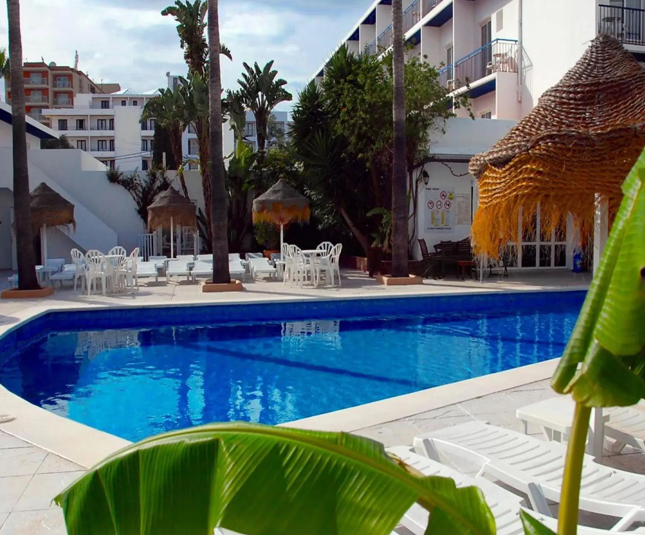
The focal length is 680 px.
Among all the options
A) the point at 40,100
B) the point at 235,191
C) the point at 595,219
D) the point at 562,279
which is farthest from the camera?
the point at 40,100

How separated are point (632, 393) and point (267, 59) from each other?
28.6 metres

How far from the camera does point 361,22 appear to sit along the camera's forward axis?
3620 cm

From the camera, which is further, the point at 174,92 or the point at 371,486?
the point at 174,92

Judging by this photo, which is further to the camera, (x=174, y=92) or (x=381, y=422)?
(x=174, y=92)

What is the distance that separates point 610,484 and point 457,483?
0.83 m

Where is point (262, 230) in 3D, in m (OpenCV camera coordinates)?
(-2.01, -1.25, 23.10)

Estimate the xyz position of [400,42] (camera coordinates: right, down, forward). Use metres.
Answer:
(1.83, -5.23, 16.03)

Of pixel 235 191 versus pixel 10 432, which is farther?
pixel 235 191

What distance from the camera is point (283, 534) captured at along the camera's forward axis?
53.9 inches

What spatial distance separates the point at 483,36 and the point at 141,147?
42024 mm

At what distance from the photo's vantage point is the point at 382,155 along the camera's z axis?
19144 millimetres

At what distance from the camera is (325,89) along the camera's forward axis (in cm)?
2037

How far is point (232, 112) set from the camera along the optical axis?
28.7 meters

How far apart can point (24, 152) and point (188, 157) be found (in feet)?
113

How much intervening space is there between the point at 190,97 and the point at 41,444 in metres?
21.6

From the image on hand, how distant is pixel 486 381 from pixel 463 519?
5.78 metres

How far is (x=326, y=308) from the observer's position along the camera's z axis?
1384cm

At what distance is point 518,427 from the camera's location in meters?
5.49

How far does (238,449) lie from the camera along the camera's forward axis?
1507 mm

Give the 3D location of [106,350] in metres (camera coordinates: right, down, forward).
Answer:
(-3.41, 1.31, 10.83)

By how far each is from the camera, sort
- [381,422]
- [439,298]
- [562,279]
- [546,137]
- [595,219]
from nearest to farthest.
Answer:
[546,137] < [595,219] < [381,422] < [439,298] < [562,279]

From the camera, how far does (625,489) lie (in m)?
3.35
